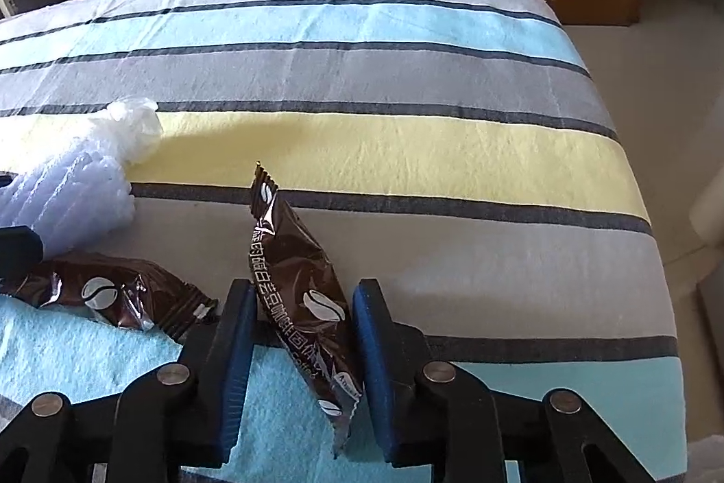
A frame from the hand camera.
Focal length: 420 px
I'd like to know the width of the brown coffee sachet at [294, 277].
2.3 cm.
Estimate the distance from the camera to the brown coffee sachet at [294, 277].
12.2 cm.
